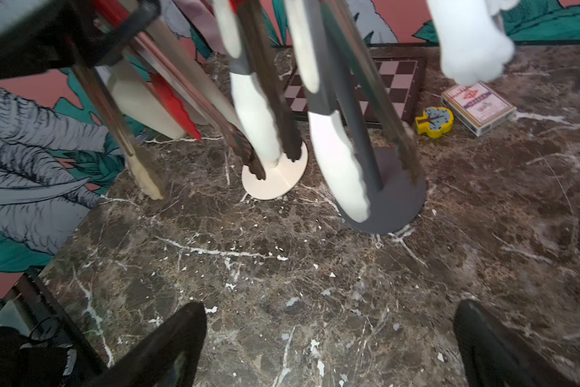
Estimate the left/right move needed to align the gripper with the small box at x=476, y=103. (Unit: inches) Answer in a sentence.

Laterally, the small box at x=476, y=103 lies away from the gripper tips by 9.1 in to the right.

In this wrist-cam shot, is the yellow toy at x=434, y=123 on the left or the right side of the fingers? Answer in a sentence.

The lateral correction needed for the yellow toy at x=434, y=123 is to the right.

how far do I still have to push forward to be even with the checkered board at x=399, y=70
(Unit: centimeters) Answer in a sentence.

For the fingertips to be even with the checkered board at x=399, y=70, the arm must advance 42.3 cm.

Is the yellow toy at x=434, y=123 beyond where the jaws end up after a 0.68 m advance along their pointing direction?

No.

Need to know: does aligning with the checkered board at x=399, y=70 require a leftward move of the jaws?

No.

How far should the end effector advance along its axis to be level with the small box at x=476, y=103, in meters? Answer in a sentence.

The approach-axis offset between the TCP and the small box at x=476, y=103 is 0.330 m.

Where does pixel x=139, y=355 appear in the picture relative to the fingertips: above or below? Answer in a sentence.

Pixel x=139, y=355 appears below the fingertips in the picture.

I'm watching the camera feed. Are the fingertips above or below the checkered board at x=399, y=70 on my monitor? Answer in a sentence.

The fingertips appear below the checkered board at x=399, y=70 in the picture.

